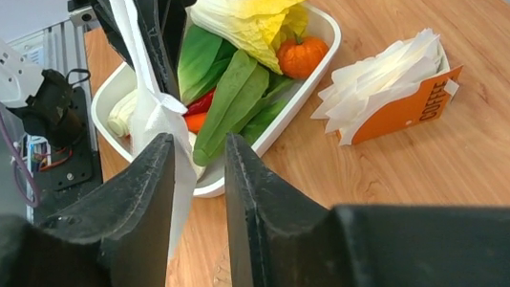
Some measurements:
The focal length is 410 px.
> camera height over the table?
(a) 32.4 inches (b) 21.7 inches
b
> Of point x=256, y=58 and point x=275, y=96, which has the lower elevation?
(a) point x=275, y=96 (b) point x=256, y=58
a
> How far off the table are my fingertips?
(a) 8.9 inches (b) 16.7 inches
b
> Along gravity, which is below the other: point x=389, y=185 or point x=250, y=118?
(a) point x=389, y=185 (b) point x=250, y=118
a
